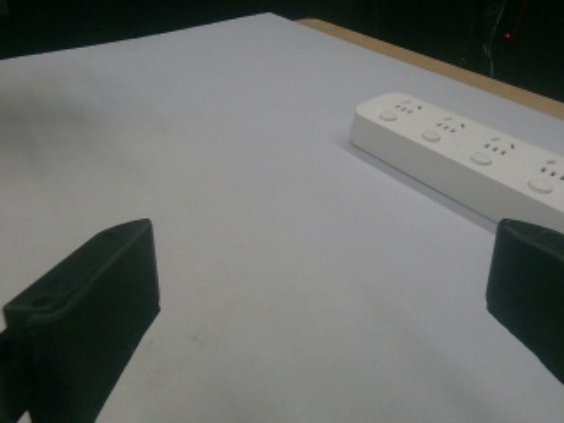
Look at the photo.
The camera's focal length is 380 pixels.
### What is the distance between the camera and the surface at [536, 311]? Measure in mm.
82 millimetres

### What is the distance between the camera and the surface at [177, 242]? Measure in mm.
247 millimetres

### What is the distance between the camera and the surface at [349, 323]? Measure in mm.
205 millimetres

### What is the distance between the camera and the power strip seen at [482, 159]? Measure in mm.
270 millimetres

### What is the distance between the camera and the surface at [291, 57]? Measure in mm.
517 millimetres

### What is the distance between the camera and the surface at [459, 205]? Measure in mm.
283 millimetres

